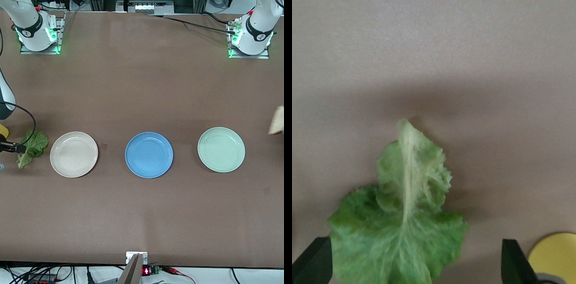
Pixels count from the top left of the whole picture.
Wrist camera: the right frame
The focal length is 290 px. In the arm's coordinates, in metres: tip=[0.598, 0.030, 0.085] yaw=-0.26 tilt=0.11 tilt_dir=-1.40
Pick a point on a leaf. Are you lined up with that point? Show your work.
Leaf: pixel (400, 238)
Going straight down, the gripper lands at: (420, 195)
Offset right in the image: about -0.019 m
Offset up in the image: about -0.038 m
Image right, in the arm's axes = (cos(yaw), sin(yaw)) = (cos(-0.26), sin(-0.26)) = (0.966, -0.257)
Image up, in the arm's axes = (-sin(yaw), cos(yaw)) = (0.257, 0.966)
Move = offset right * image right + offset up * image up = -0.019 * (0.966, -0.257) + (-0.038) * (0.257, 0.966) = (-0.028, -0.032) m
Goal = tip + move = (0.598, 0.030) + (-0.028, -0.032) = (0.570, -0.002) m
Length of the move = sqrt((-0.028)^2 + (-0.032)^2) = 0.043 m
Lined up (within 0.02 m)? 0.043 >= 0.02, so no
